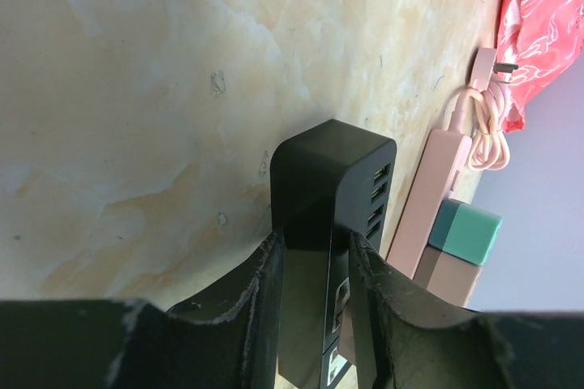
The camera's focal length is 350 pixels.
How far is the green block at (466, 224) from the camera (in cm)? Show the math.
Actual span: about 4.3 cm
Endpoints: (455, 256), (474, 206)
Span in the image = sqrt((474 - 455)^2 + (256 - 206)^2) = 53 px
Depth = focal length * actual span / span in the image = 350 * 4.3 / 53 = 28.4 cm
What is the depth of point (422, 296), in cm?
8.3
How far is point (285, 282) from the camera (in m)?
0.159
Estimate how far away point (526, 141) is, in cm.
65.5
